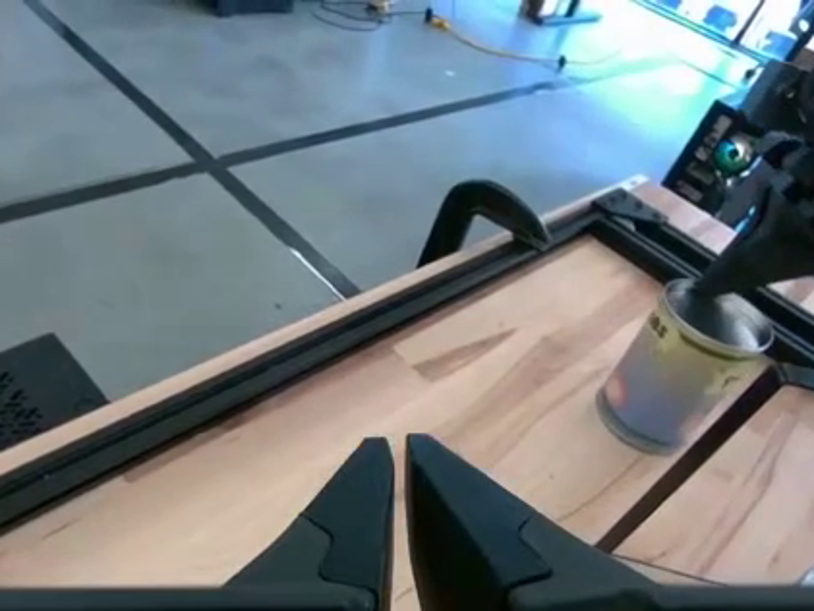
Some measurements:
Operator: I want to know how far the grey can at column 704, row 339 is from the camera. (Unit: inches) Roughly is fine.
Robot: Somewhere near 15 in.
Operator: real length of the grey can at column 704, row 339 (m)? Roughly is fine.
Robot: 0.12 m end to end.
